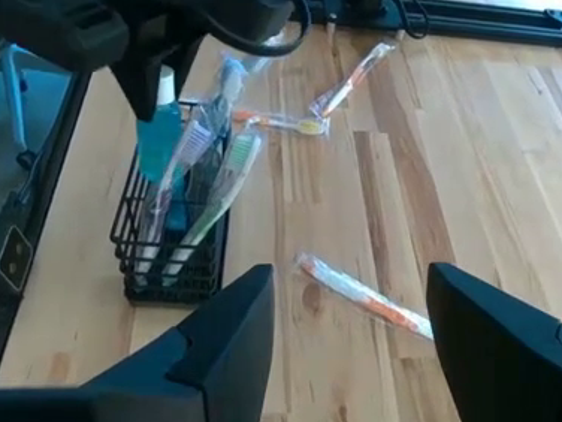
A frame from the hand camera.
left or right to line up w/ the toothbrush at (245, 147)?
left
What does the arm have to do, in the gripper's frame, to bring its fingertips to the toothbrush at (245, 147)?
2.2 in left, then 1.0 in down, then 8.2 in forward
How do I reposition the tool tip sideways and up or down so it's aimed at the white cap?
4.4 in left, then 0.4 in up
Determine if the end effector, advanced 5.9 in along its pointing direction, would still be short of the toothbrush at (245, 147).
yes
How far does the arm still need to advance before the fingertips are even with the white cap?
about 9.4 in
